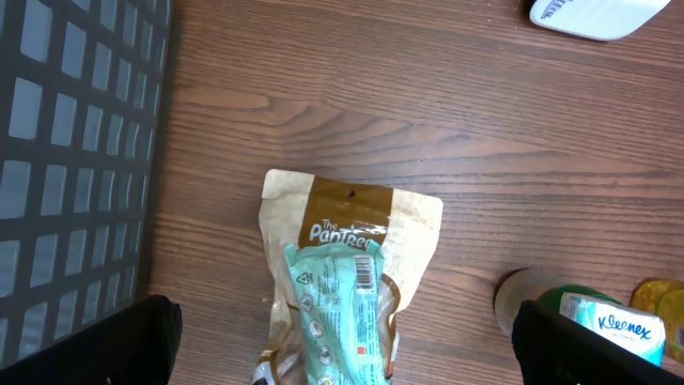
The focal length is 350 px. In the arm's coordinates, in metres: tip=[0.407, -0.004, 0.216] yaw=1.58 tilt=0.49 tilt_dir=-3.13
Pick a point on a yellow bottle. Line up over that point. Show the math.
Yellow bottle: at (658, 294)
Where the gripper would land: (342, 243)
Error right in the image ≈ 0.271 m
Error up in the image ≈ -0.041 m
Image right, in the arm's axes = (cos(yaw), sin(yaw)) = (cos(1.58), sin(1.58)) = (-0.009, 1.000)
Image up, in the arm's axes = (-sin(yaw), cos(yaw)) = (-1.000, -0.009)
Move = error right * image right + error up * image up = 0.271 * (-0.009, 1.000) + (-0.041) * (-1.000, -0.009) = (0.039, 0.271) m
Target = tip + move = (0.407, -0.004) + (0.039, 0.271) = (0.446, 0.267) m
Length of the move = sqrt(0.039^2 + 0.271^2) = 0.274 m
Lined up before the move (within 0.02 m)? 0.274 >= 0.02, so no
